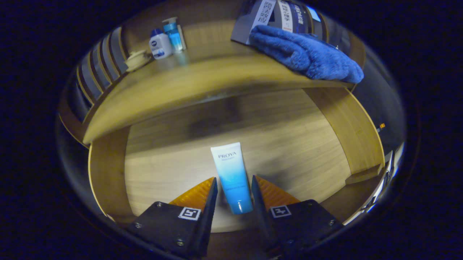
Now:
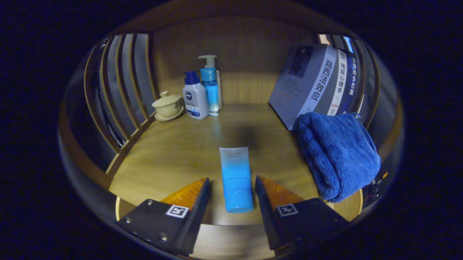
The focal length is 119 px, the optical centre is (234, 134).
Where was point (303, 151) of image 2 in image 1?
[260, 51]
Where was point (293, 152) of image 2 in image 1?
[251, 53]
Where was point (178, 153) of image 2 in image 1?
[143, 77]
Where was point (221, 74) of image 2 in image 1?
[183, 27]
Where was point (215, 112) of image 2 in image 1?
[180, 50]
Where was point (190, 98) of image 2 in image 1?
[155, 44]
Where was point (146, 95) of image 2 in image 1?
[119, 60]
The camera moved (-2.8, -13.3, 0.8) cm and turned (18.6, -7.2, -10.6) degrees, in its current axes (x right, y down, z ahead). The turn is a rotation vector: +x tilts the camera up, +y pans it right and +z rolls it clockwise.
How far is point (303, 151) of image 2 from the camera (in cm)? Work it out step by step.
Match in image 1: (260, 51)
Lens distortion: too large to triangulate
Depth ≈ 18.1 cm
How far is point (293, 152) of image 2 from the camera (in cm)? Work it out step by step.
Match in image 1: (251, 53)
Lens distortion: too large to triangulate
Depth ≈ 19.2 cm
